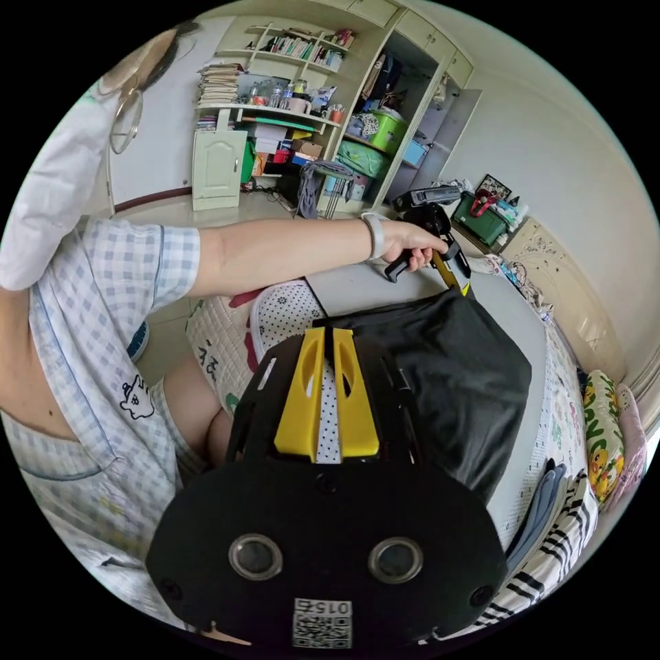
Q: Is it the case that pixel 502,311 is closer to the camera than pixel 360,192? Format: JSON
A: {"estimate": true}
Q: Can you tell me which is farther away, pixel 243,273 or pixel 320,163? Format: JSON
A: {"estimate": "pixel 320,163"}
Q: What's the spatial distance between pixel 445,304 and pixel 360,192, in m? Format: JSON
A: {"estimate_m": 2.54}
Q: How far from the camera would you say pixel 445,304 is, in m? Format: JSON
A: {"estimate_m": 0.31}
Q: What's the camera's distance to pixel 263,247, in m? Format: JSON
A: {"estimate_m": 0.21}
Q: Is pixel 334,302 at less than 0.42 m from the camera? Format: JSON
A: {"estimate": true}
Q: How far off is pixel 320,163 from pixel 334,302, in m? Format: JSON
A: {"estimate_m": 1.68}
